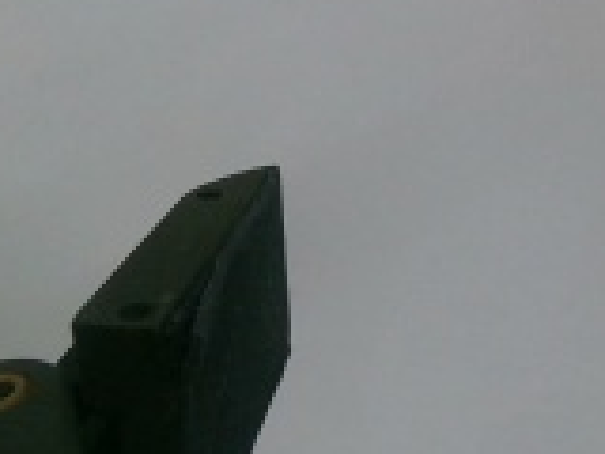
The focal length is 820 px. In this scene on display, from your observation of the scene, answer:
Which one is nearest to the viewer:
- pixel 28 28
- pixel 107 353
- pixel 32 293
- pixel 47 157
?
pixel 107 353

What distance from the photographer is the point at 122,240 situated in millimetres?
266

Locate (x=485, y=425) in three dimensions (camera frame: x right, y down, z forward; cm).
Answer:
(5.6, 6.1, 24.7)

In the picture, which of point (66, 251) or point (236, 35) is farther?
point (236, 35)

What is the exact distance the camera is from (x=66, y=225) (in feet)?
0.875

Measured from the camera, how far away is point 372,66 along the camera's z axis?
0.312m

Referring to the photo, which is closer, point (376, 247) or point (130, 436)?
point (130, 436)

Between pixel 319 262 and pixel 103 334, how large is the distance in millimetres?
197

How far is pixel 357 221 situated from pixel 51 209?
0.095 m

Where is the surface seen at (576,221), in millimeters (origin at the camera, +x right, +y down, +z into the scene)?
(100, -2, 288)

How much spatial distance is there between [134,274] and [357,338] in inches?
7.14

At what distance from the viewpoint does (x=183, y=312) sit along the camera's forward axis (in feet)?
0.247

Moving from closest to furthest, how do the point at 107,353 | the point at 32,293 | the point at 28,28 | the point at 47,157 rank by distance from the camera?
the point at 107,353 < the point at 32,293 < the point at 47,157 < the point at 28,28

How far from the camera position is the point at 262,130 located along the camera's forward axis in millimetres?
292

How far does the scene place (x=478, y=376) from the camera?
0.836ft

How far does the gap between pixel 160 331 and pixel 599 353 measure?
0.733 feet

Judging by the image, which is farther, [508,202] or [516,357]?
[508,202]

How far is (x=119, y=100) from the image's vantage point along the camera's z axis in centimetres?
29.1

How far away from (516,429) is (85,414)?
0.644ft

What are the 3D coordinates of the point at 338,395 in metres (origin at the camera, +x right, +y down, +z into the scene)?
(0.011, 0.050, 0.247)

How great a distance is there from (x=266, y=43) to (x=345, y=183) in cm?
6.5

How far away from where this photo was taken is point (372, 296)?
265 mm

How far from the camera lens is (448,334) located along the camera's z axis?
0.855 ft
